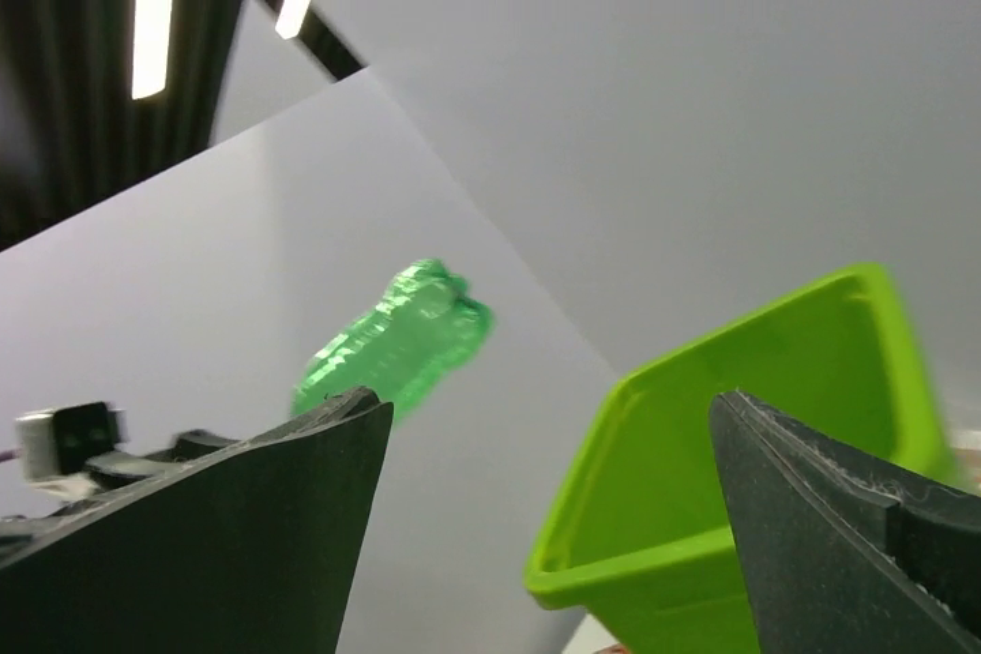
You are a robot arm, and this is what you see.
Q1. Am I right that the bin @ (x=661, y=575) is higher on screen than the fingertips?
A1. no

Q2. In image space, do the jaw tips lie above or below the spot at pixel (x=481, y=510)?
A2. above

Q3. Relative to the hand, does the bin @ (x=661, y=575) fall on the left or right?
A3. right

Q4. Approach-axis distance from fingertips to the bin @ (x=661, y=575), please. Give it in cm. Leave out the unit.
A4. 3.0

